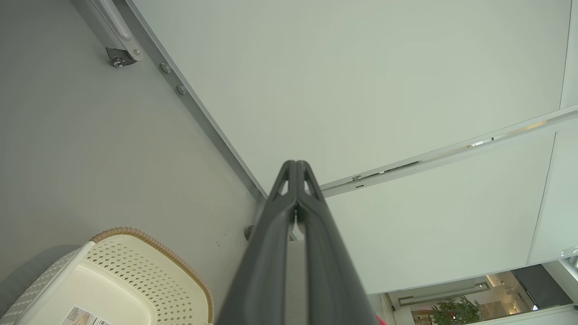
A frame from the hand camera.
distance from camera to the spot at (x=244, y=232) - 88 cm
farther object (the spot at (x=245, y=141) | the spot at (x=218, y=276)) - the spot at (x=245, y=141)
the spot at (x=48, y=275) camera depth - 27 cm
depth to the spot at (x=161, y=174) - 62 cm
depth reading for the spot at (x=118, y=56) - 55 cm
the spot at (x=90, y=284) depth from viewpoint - 39 cm
